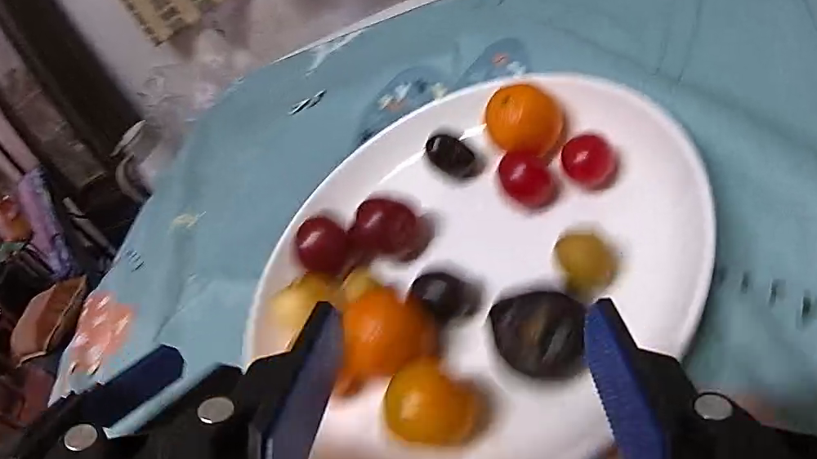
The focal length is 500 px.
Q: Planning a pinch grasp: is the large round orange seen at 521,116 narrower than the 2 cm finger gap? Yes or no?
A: No
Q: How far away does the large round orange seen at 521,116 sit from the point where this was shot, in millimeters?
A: Estimated at 272 mm.
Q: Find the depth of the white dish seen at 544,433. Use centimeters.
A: Estimated at 17.9 cm.
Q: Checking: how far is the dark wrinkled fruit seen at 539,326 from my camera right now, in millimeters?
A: About 191 mm.
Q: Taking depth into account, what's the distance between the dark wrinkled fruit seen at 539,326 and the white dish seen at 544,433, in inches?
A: About 1.7 in apart.
